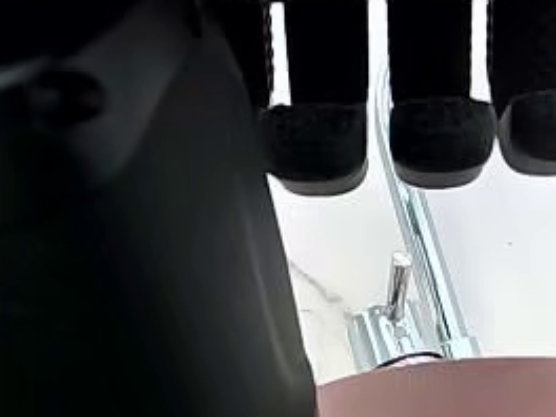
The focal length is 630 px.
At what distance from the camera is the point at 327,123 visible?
4.66 inches

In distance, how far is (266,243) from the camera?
67mm

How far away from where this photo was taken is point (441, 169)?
12.0cm

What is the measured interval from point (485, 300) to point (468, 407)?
309mm

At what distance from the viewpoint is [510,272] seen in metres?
0.392

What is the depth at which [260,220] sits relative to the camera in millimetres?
67

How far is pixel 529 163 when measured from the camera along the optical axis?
11.1 centimetres

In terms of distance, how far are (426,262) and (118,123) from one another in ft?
1.328

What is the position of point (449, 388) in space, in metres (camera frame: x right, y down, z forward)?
(0.031, 0.033, 0.116)

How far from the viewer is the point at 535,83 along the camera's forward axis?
109 millimetres

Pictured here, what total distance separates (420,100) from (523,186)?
0.303m

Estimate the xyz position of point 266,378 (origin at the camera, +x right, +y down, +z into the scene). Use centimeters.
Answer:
(-0.1, 1.7, 6.5)

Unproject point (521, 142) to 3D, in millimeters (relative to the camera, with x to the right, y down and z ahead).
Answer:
(43, -12, 110)

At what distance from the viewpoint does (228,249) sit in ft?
0.195

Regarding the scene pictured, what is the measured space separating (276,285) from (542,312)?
0.348 meters

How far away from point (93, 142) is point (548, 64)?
0.291 ft

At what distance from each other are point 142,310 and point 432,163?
0.263 feet

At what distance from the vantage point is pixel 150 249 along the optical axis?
52 millimetres
